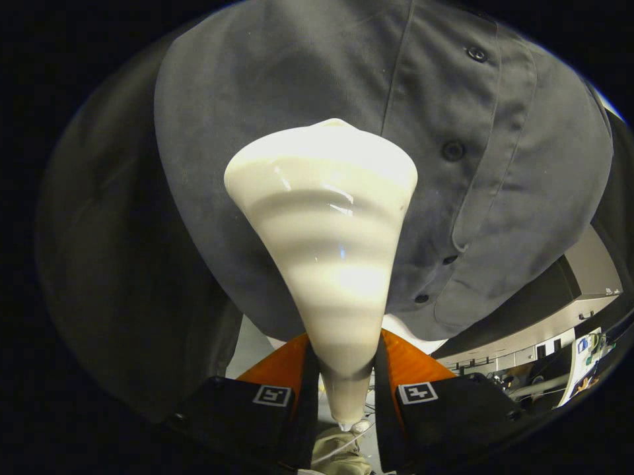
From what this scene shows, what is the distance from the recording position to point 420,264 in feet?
0.625

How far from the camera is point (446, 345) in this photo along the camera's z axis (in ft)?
1.285

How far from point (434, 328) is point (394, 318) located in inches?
3.06

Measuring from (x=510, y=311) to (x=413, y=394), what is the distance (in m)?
0.344

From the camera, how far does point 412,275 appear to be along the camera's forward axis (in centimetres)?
20.1

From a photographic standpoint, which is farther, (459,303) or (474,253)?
(459,303)

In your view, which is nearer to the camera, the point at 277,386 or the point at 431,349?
the point at 277,386

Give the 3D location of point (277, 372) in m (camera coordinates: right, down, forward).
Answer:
(-0.022, 0.074, 0.084)

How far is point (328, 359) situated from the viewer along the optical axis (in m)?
0.103

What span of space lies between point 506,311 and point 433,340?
147 millimetres

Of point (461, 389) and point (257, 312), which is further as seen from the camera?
point (257, 312)

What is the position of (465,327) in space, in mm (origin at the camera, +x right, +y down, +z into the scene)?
(248, 177, 273)

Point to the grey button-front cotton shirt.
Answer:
[288, 86]

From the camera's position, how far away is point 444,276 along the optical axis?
200 millimetres

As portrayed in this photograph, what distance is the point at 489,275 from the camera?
0.628ft

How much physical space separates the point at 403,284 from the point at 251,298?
0.555 ft

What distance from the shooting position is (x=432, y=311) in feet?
0.817

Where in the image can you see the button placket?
(455, 152)

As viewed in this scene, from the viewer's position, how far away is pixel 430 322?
0.873 ft
